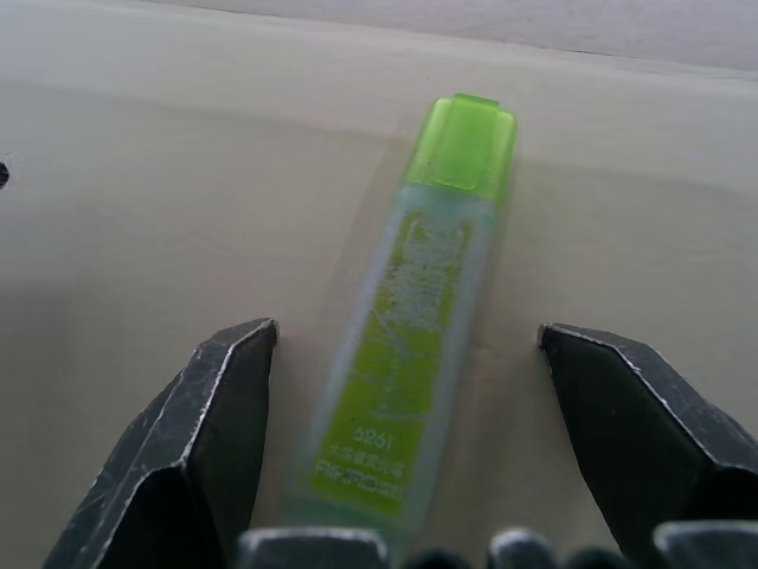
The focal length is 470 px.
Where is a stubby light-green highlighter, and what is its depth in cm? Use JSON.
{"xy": [367, 462], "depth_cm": 7.8}
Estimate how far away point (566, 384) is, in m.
0.090
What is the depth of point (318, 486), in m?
0.077
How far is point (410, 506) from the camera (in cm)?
7.6
